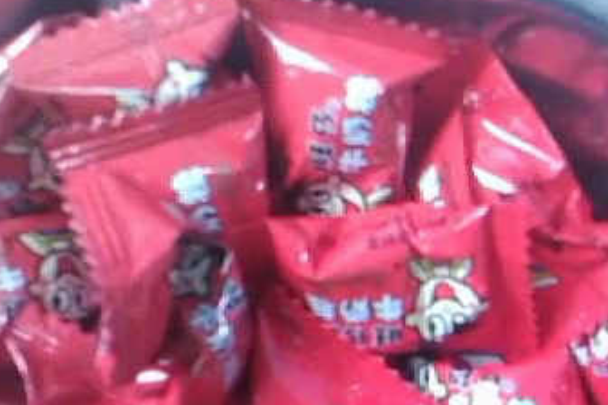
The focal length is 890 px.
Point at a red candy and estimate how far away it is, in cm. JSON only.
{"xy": [341, 65], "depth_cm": 12.2}
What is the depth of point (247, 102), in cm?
12.1
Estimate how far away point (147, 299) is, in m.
0.116
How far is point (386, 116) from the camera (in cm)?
12.4
